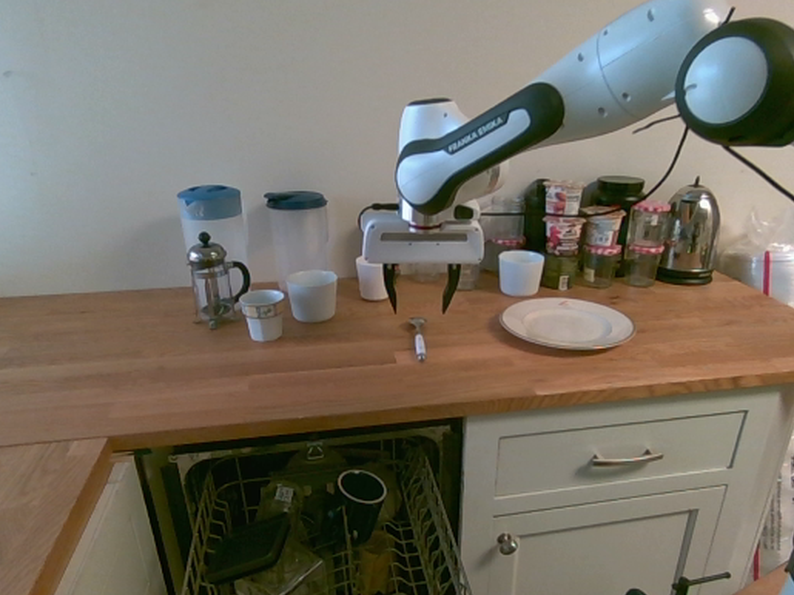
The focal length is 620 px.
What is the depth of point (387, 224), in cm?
98.6
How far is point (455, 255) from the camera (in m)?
1.018
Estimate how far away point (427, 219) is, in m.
0.958
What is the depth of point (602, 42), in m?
0.658
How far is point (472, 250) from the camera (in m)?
1.015
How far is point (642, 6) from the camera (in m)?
0.635
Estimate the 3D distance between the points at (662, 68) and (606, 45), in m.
0.066
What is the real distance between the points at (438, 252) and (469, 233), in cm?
5.8
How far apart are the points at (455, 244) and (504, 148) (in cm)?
29.0
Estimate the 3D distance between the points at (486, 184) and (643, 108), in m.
0.245
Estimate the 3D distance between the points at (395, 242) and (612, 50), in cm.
45.0
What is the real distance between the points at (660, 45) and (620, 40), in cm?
4.4
